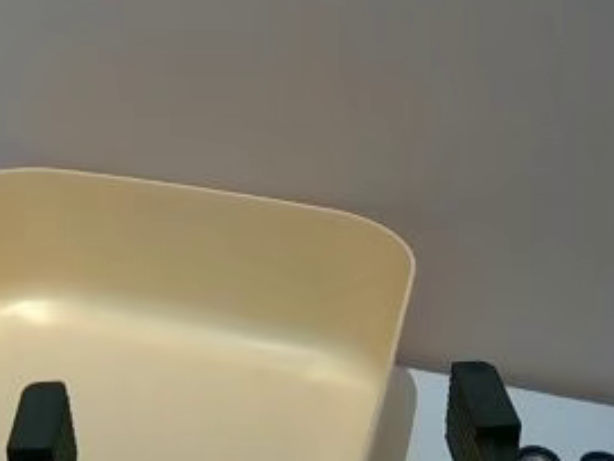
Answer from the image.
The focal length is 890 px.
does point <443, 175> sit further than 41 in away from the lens no
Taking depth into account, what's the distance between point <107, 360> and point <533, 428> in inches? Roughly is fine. 8
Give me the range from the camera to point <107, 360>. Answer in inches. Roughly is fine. 18
